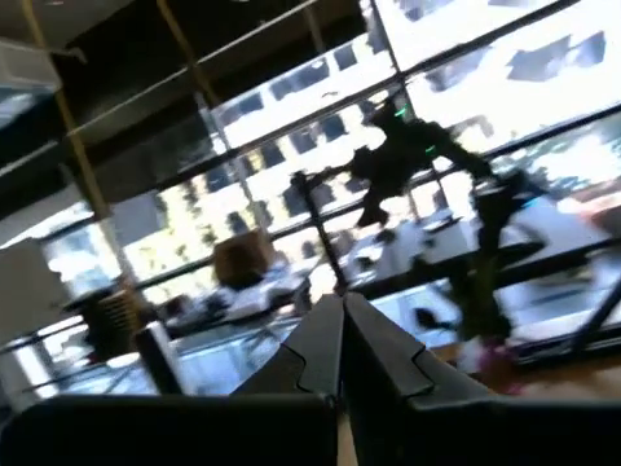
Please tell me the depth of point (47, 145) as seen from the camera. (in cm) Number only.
379
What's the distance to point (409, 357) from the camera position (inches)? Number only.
3
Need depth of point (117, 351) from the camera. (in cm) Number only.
249
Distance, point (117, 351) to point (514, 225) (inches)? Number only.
89
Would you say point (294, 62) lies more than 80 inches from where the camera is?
yes
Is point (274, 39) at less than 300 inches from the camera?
yes
